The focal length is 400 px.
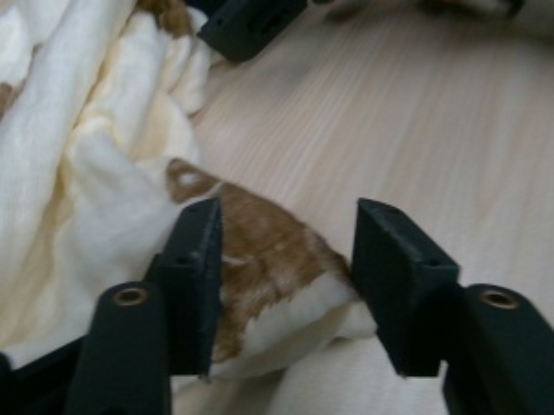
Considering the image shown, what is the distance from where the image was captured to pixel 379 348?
5.11 inches

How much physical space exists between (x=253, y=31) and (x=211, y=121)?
0.039 metres

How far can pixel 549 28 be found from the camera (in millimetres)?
229

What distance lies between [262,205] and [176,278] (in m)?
0.039

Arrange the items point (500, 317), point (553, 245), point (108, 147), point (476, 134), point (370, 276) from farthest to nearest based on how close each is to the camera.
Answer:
1. point (476, 134)
2. point (553, 245)
3. point (108, 147)
4. point (370, 276)
5. point (500, 317)

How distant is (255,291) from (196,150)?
7.6 cm

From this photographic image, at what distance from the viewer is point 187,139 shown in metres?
0.152

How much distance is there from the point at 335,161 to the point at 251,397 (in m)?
0.093

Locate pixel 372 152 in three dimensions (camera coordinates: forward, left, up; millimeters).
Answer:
(168, -39, 23)

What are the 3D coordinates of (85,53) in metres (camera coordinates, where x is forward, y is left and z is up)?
(0.129, 0.065, 0.052)

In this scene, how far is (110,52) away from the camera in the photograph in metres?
0.143

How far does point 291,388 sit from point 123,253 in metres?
0.066

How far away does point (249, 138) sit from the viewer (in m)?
0.163

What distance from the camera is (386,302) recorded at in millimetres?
84

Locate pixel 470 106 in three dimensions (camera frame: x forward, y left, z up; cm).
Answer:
(19.0, -9.0, 4.7)

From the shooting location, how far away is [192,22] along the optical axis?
169mm

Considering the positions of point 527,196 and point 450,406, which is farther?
point 527,196

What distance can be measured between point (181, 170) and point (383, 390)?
0.090 metres

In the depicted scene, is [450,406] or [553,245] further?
[553,245]

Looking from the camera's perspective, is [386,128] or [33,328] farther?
[386,128]

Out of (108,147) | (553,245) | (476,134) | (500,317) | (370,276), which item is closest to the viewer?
(500,317)

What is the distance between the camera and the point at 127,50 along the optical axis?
145 millimetres

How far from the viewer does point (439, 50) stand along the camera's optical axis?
207 millimetres
